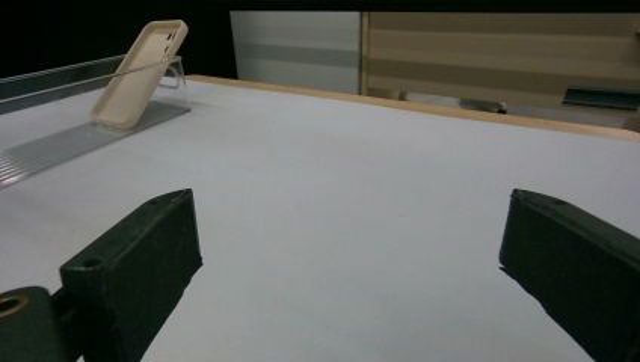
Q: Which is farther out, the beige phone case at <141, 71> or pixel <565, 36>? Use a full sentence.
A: Given the beige phone case at <141, 71> and pixel <565, 36>, the farther one from the lens is pixel <565, 36>.
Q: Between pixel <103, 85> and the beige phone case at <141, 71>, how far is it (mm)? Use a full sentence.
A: The straight-line distance between the beige phone case at <141, 71> and pixel <103, 85> is 51 millimetres.
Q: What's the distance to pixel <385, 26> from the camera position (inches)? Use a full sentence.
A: Pixel <385, 26> lies at roughly 55 inches from the camera.
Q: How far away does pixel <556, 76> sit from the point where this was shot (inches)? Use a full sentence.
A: The z-distance from the camera to pixel <556, 76> is 47 inches.
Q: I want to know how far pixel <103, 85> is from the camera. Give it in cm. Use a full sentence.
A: Pixel <103, 85> sits 36 centimetres from the camera.
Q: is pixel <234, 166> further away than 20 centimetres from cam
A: Yep.
